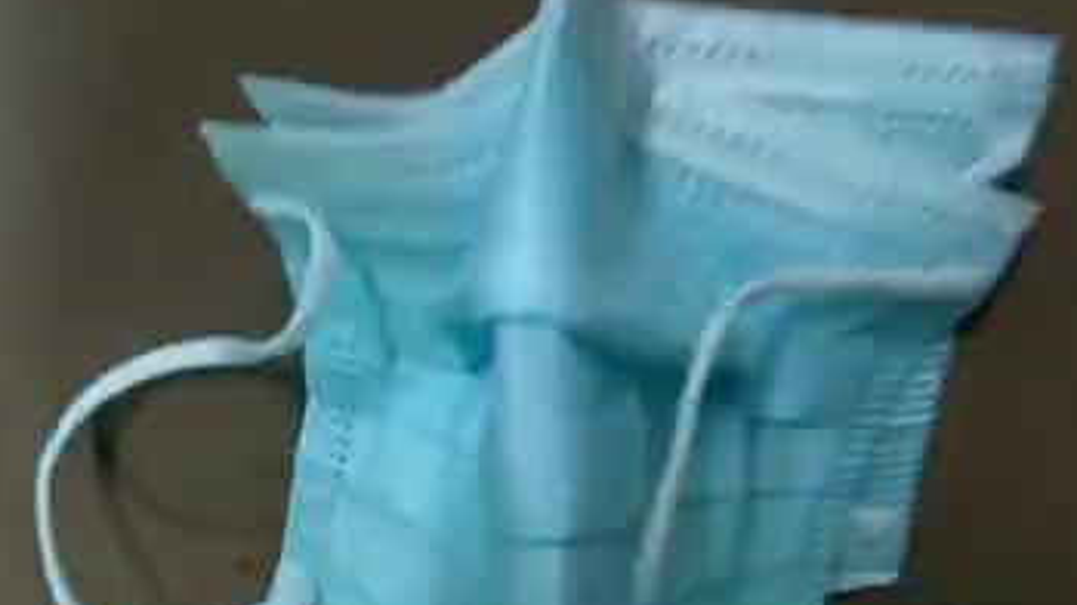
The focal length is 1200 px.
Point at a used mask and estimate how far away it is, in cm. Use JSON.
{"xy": [637, 279], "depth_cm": 15.1}
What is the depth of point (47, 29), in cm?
14.7
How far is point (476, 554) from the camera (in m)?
0.153
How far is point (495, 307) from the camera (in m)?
0.145
